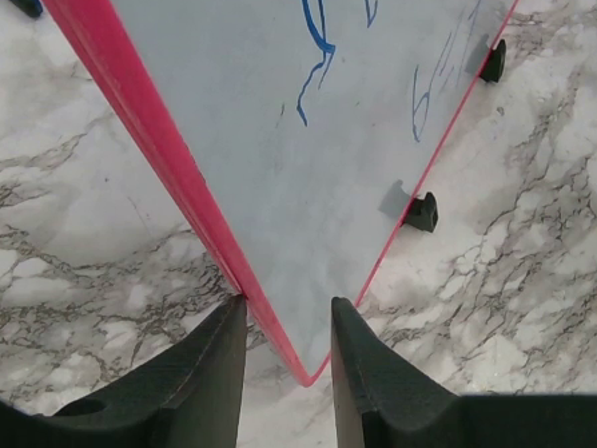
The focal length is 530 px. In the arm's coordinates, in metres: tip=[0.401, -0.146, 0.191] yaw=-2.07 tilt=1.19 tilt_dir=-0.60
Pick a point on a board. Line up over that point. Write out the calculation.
Board: at (287, 62)
Where the gripper would land: (269, 325)
Gap right in the image ≈ -0.011 m (as if seen from straight overhead; perspective puts the point's pixel right of the landing spot)
Gap up in the image ≈ 0.043 m
Image right, in the arm's axes = (cos(yaw), sin(yaw)) = (cos(-2.07), sin(-2.07)) = (-0.479, -0.878)
Image up, in the arm's axes = (-sin(yaw), cos(yaw)) = (0.878, -0.479)
Move = gap right · image right + gap up · image up = -0.011 · (-0.479, -0.878) + 0.043 · (0.878, -0.479) = (0.043, -0.011) m
Target = tip + move = (0.401, -0.146) + (0.043, -0.011) = (0.444, -0.157) m
Length of the move = √(0.043² + (-0.011)²) = 0.044 m
Lined up already (within 0.02 m)? 0.044 ≥ 0.02, so no
